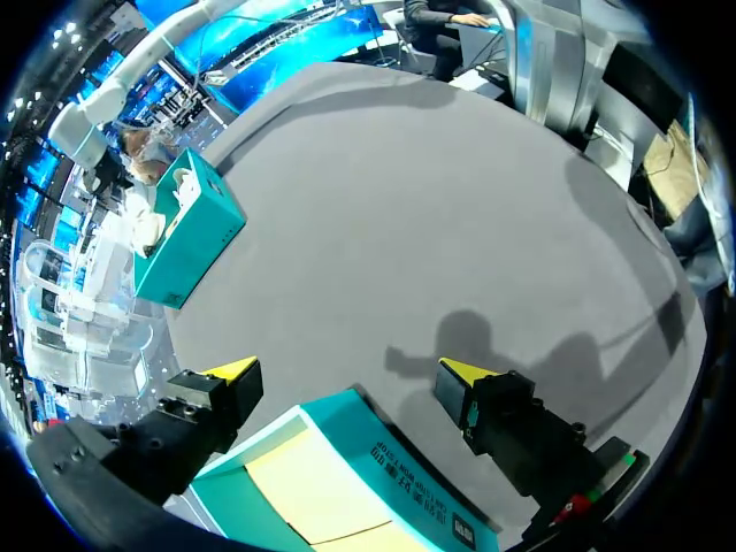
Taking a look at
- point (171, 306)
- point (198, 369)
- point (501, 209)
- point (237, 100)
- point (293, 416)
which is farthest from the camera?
point (237, 100)

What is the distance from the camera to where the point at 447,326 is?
11.98 inches

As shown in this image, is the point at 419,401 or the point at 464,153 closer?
the point at 419,401

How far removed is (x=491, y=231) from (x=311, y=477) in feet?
1.56

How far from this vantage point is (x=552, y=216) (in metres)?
0.29

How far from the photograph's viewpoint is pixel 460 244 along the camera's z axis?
33.1 centimetres

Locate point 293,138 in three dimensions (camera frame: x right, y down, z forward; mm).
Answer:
(-171, -352, 541)

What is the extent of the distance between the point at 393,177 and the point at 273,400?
0.43 metres

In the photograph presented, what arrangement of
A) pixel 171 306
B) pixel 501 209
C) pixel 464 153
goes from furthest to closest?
1. pixel 171 306
2. pixel 464 153
3. pixel 501 209

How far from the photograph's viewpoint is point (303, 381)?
1.127ft

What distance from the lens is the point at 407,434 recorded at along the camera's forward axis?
27.4 centimetres

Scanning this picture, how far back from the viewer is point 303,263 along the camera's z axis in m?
0.41

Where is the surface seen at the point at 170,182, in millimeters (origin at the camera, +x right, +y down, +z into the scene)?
(-598, -294, 554)

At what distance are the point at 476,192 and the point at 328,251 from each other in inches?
10.38

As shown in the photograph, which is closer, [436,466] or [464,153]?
[436,466]

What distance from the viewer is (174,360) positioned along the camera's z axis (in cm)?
155.4

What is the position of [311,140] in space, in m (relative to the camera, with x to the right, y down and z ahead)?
(-0.118, -0.322, 0.513)

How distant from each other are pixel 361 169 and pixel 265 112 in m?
0.56

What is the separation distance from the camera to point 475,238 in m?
0.33

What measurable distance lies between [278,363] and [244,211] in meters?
0.36

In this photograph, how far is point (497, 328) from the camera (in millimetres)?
281

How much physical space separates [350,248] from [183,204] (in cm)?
44.3

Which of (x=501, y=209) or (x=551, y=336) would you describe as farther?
(x=501, y=209)
